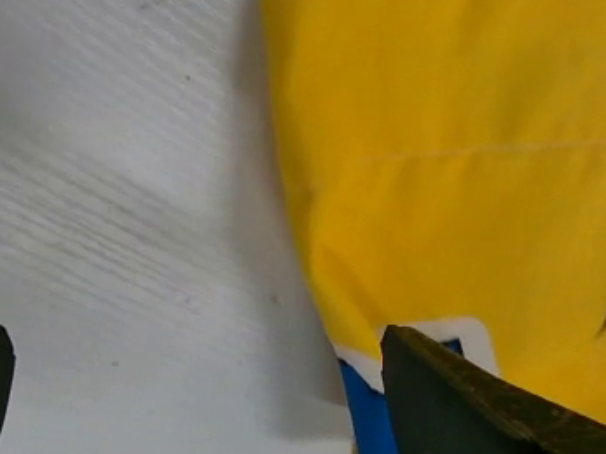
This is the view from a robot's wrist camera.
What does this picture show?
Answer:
A yellow item with a white and blue part at its lower end lies on a pale, wood-grained surface, with dark gripper parts at the edges of the view.
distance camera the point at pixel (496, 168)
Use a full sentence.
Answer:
The range from the camera to the point at pixel (496, 168) is 185mm.
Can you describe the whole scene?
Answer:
A bright yellow item, which looks like a bag or a piece of fabric, fills much of the right side and has white and blue areas near the bottom. It rests on a light grey or whitish surface with faint wood-like grain and a few small specks. Dark gripper fingers come in at the lower right and the left edge.
